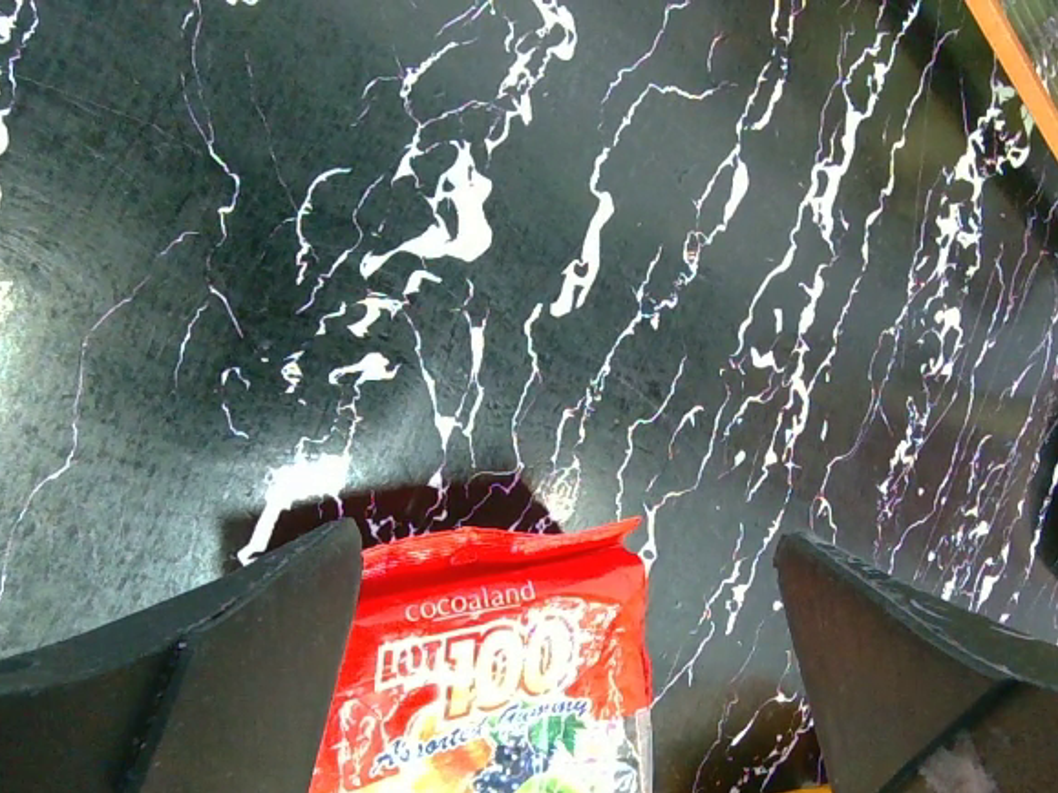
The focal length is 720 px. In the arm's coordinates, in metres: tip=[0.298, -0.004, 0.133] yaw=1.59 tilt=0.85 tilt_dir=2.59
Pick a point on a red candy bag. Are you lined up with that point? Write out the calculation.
Red candy bag: pixel (483, 750)
Going straight down, the gripper lands at: (392, 443)
Gap right in the picture ≈ 0.010 m
Gap up in the picture ≈ -0.093 m
Picture right, in the arm's axes = (cos(yaw), sin(yaw)) = (cos(1.59), sin(1.59)) = (-0.019, 1.000)
Picture up, in the arm's axes = (-sin(yaw), cos(yaw)) = (-1.000, -0.019)
Move = gap right * picture right + gap up * picture up = 0.010 * (-0.019, 1.000) + (-0.093) * (-1.000, -0.019) = (0.093, 0.012) m
New position = tip + move = (0.298, -0.004) + (0.093, 0.012) = (0.391, 0.008) m
Length of the move = sqrt(0.093^2 + 0.012^2) = 0.094 m
Lined up (within 0.02 m)? 0.094 >= 0.02, so no
